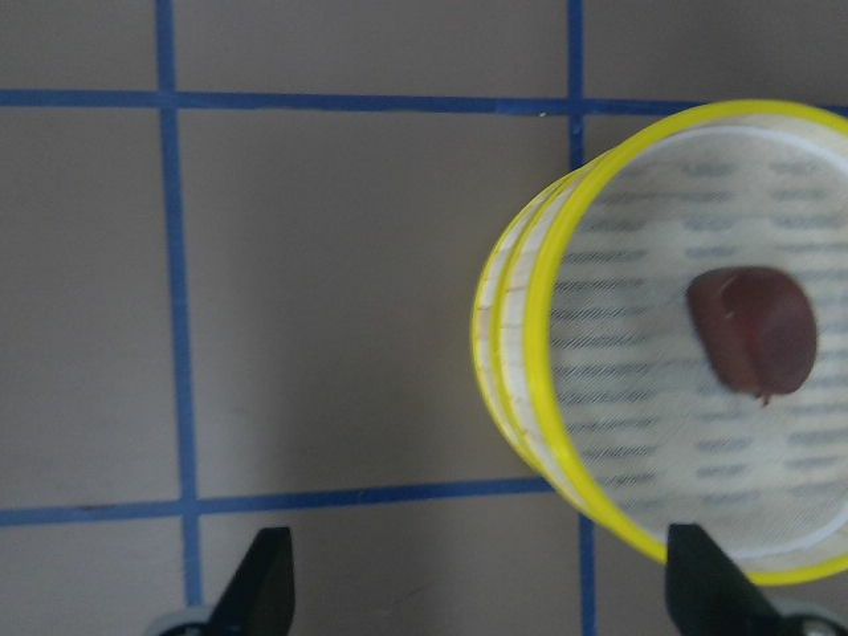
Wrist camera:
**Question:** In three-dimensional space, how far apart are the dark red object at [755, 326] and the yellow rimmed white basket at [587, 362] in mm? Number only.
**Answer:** 87

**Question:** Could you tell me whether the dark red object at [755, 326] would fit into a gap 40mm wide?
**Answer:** no

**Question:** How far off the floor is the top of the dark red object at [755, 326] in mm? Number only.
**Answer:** 88

